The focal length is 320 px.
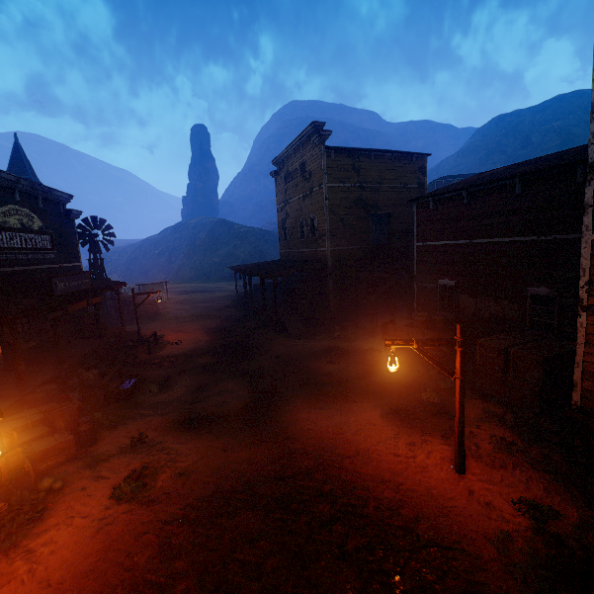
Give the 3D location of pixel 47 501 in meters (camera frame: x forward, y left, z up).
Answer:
(7.05, 5.49, -4.50)

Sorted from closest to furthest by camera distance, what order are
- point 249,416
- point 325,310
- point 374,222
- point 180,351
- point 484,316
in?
point 249,416 < point 484,316 < point 180,351 < point 325,310 < point 374,222

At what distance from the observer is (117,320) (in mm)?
26923

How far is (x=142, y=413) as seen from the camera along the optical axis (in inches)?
422

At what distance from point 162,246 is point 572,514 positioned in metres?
84.7

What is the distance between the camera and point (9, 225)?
1311 cm

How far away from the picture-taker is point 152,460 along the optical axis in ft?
27.0

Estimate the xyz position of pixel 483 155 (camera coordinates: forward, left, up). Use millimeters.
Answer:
(78504, -46694, 35435)

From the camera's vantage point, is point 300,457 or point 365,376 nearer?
point 300,457

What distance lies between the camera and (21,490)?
7333 mm

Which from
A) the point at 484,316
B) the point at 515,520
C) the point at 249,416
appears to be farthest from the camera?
the point at 484,316

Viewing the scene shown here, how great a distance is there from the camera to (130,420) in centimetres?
1028

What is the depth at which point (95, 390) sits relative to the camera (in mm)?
12684

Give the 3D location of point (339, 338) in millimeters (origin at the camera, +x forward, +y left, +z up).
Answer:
(17823, -2397, -2303)

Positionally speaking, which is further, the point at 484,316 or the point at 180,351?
the point at 180,351

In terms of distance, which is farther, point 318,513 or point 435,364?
point 435,364

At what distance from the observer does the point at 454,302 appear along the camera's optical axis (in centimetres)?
1387

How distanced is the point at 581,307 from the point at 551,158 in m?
6.57

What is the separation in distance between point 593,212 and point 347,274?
13455mm

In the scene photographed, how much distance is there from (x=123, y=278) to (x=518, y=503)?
80.6 meters

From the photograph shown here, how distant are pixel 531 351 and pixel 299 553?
825 cm

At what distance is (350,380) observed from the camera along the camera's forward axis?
12343 millimetres

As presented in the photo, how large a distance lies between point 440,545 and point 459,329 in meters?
3.85
